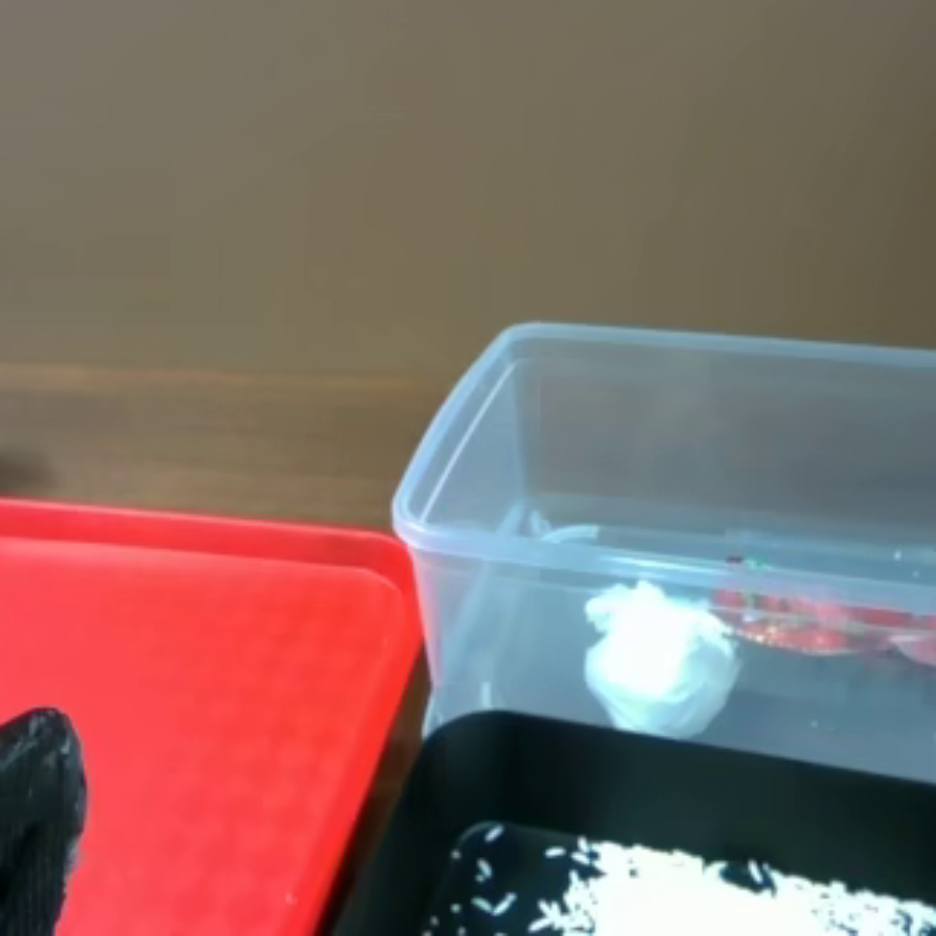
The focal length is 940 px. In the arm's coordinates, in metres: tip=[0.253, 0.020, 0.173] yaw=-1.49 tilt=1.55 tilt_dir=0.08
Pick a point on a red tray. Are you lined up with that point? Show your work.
Red tray: at (209, 634)
Where the gripper would land if it went straight down: below the image
Gap right in the image ≈ -0.136 m
Gap up in the image ≈ 0.243 m
Image right, in the arm's axes = (cos(yaw), sin(yaw)) = (cos(-1.49), sin(-1.49)) = (0.081, -0.997)
Image up, in the arm's axes = (-sin(yaw), cos(yaw)) = (0.997, 0.081)
Move = gap right · image right + gap up · image up = -0.136 · (0.081, -0.997) + 0.243 · (0.997, 0.081) = (0.231, 0.155) m
New position = tip + move = (0.253, 0.020) + (0.231, 0.155) = (0.484, 0.175) m
Distance to move = √(0.231² + 0.155²) = 0.278 m
Lined up (within 0.02 m)? 0.278 ≥ 0.02, so no
